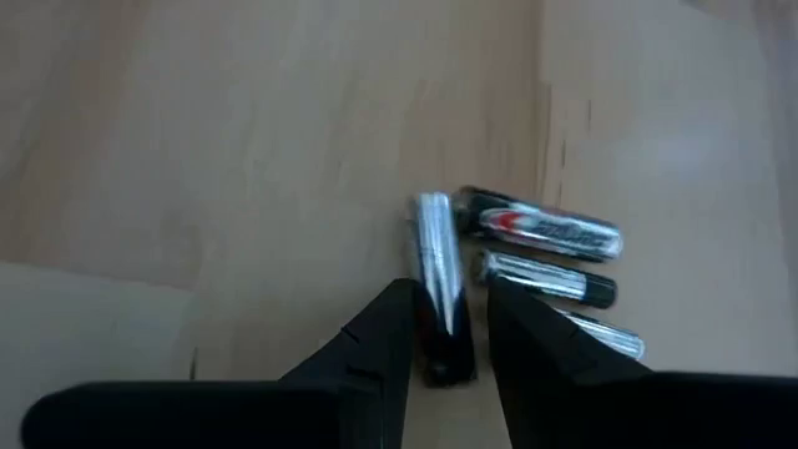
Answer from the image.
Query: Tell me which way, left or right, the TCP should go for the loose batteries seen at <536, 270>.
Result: Right.
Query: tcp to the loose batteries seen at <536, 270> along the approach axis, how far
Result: 0.7 cm.
